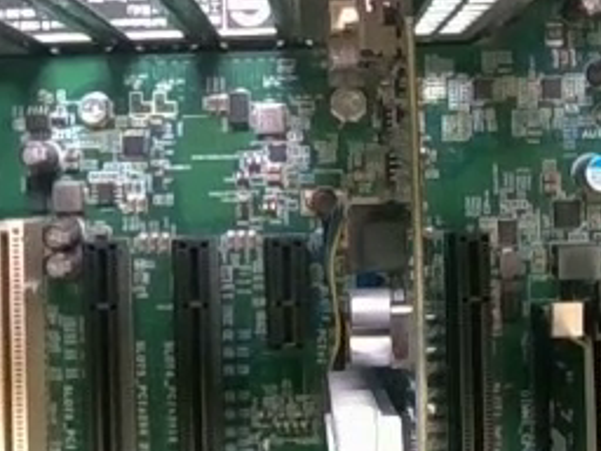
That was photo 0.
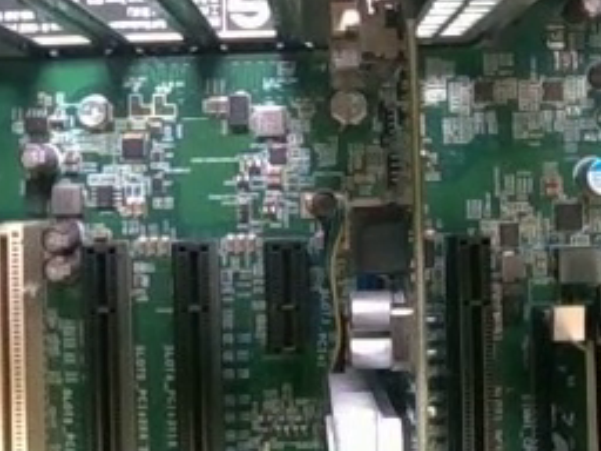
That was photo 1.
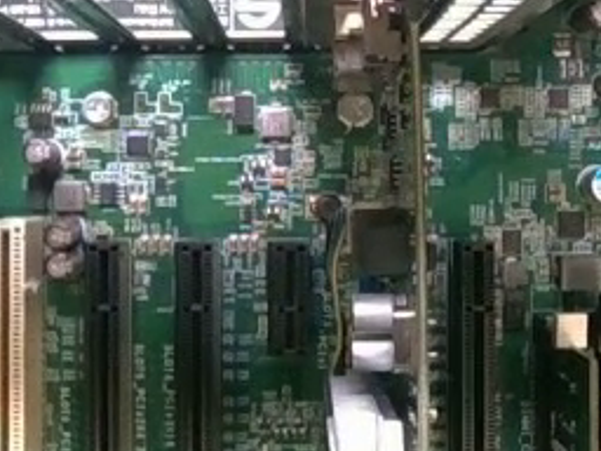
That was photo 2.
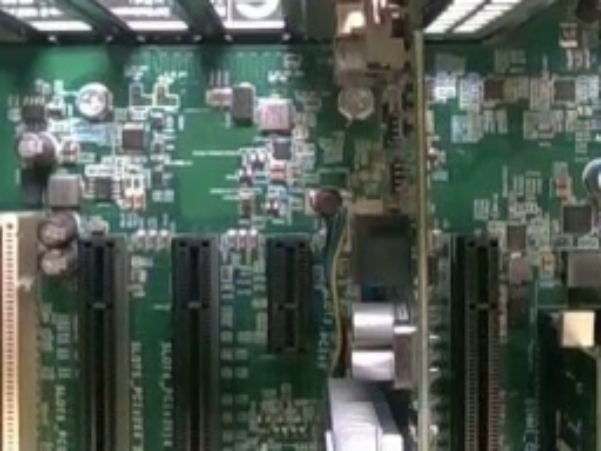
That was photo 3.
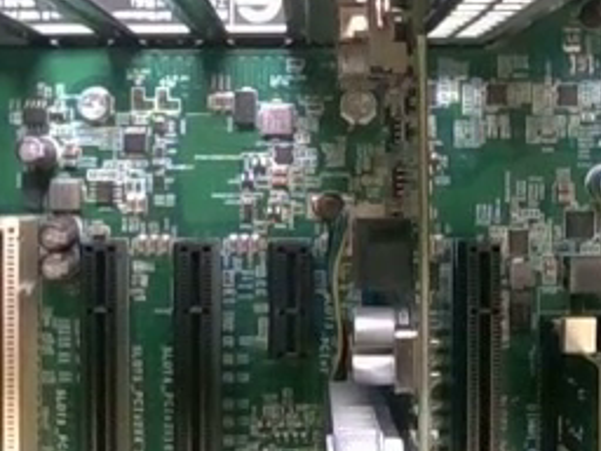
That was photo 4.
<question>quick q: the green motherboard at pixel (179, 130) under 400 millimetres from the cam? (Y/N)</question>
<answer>Y</answer>
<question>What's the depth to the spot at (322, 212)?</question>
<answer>~207 millimetres</answer>
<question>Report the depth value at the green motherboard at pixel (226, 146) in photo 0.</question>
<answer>~214 millimetres</answer>
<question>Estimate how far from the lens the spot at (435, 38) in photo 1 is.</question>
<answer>~200 millimetres</answer>
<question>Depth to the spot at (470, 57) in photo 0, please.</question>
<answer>~212 millimetres</answer>
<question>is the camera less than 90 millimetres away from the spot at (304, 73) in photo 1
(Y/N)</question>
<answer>N</answer>
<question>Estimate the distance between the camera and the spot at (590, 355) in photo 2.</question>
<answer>~187 millimetres</answer>
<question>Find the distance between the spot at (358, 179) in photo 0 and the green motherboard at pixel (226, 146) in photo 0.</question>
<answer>~31 millimetres</answer>
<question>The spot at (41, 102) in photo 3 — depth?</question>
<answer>~206 millimetres</answer>
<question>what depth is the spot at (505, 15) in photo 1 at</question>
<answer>~172 millimetres</answer>
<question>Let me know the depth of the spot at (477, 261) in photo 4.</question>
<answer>~203 millimetres</answer>
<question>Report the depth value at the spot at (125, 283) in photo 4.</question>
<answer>~207 millimetres</answer>
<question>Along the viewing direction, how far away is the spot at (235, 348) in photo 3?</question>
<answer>~210 millimetres</answer>
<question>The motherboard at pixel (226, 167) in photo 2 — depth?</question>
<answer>~213 millimetres</answer>
